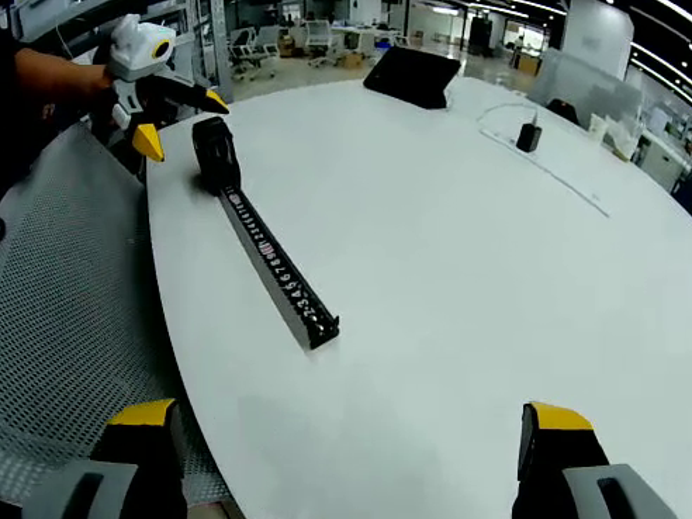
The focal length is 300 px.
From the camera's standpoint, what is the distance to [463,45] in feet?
13.672

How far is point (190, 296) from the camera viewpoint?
0.238 meters

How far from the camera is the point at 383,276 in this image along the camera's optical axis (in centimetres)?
25.9

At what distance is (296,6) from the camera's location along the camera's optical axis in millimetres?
3703

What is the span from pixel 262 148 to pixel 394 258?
28.1cm

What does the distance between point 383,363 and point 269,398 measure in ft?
0.277

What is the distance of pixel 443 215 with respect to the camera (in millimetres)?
317

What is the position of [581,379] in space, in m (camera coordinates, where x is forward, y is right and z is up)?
(0.183, 0.204, -0.105)

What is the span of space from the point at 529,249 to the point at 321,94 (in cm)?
55.3

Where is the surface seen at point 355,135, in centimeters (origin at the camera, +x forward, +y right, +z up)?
(44.8, 1.4, 19.8)

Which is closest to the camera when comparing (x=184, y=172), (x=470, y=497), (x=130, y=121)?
(x=470, y=497)

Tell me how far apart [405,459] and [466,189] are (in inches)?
12.51

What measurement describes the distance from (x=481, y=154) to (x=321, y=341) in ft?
1.312

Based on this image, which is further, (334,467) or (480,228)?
(480,228)

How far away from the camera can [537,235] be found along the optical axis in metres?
0.303

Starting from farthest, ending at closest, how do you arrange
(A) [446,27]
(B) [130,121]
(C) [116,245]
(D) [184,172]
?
(A) [446,27], (D) [184,172], (C) [116,245], (B) [130,121]

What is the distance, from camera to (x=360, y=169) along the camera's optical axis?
376mm

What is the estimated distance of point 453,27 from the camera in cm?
396.8

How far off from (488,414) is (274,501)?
0.512ft

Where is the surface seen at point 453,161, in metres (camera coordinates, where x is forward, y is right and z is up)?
(0.406, 0.160, 0.147)

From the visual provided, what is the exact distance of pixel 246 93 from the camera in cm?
280.9

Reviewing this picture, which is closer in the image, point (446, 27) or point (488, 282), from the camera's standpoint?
point (488, 282)

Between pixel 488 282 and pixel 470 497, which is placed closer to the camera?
pixel 470 497
